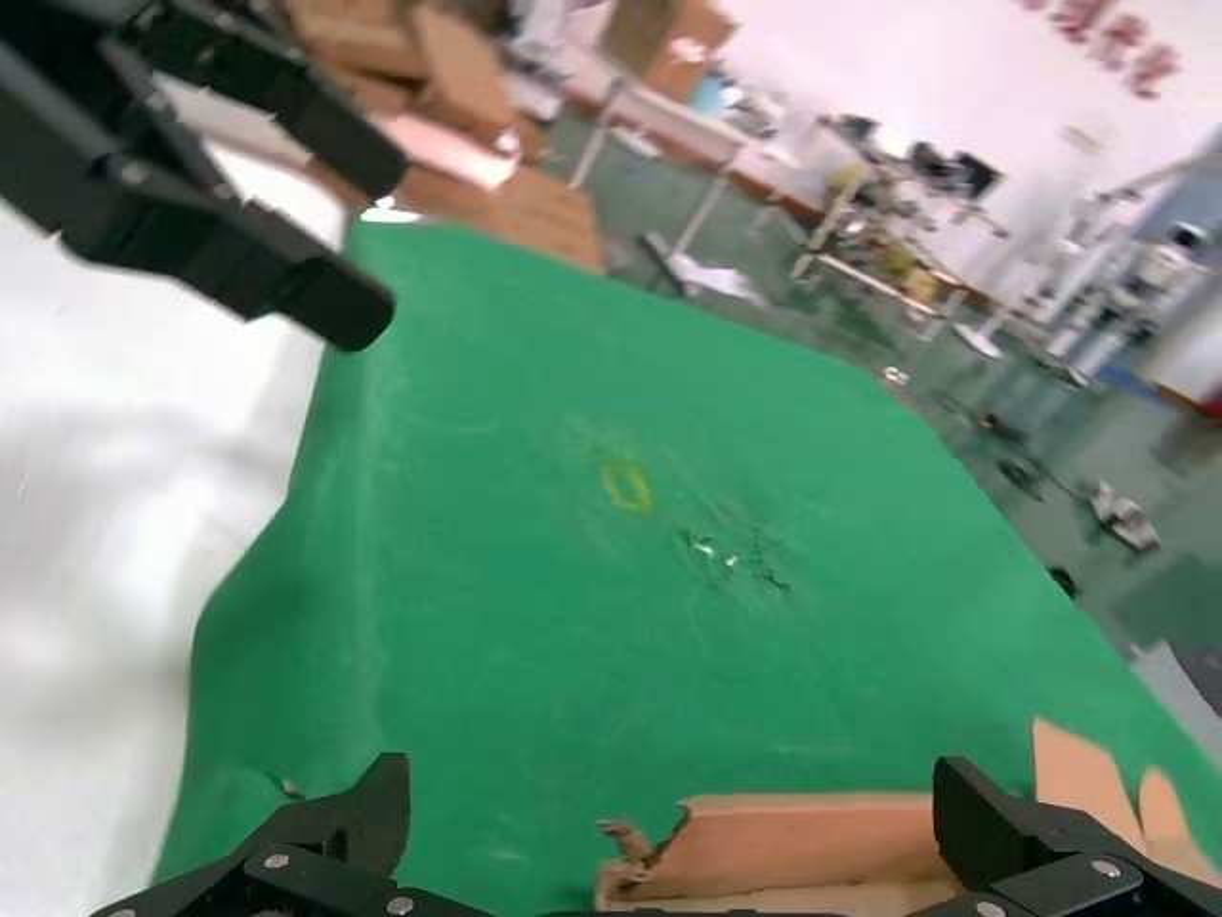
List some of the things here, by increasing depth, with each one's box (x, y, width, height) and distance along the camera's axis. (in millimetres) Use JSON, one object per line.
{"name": "open cardboard box", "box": [596, 720, 626, 197], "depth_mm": 291}
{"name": "brown cardboard box", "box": [292, 10, 138, 70], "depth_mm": 1532}
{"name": "open cardboard box", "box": [290, 0, 233, 159], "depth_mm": 1562}
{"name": "brown cardboard box", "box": [409, 6, 110, 149], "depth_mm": 1632}
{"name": "open cardboard box", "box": [166, 86, 439, 189], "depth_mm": 1648}
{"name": "brown cardboard box", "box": [395, 166, 210, 109], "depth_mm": 1824}
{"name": "black computer monitor", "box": [955, 153, 49, 50], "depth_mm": 4527}
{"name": "black computer monitor", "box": [1169, 224, 38, 28], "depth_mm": 5276}

